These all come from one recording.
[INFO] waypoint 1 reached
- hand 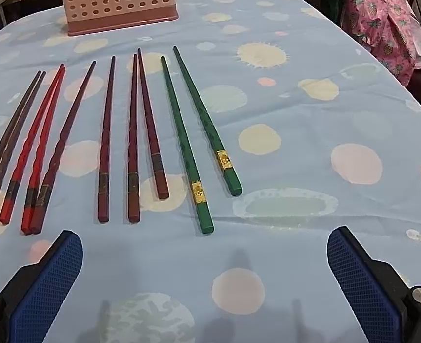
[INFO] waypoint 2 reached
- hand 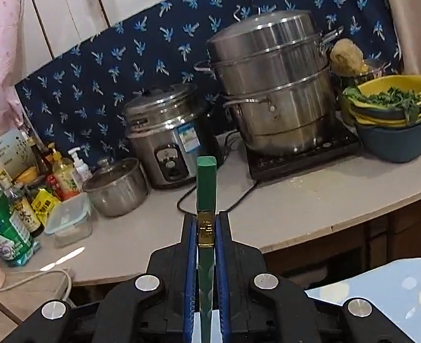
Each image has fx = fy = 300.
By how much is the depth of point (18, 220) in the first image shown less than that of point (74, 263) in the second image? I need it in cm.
49.2
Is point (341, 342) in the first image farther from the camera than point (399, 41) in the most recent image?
Nope.
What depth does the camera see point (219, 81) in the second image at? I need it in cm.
71.8
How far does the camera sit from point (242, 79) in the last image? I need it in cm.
64.9
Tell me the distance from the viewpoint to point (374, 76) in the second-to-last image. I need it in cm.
32.1
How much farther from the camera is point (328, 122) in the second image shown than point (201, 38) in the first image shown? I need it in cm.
32.0
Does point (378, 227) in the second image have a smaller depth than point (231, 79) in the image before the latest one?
Nope.
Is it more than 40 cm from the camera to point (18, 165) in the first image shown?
Nope.
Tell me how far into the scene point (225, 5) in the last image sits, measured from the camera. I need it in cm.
87.4
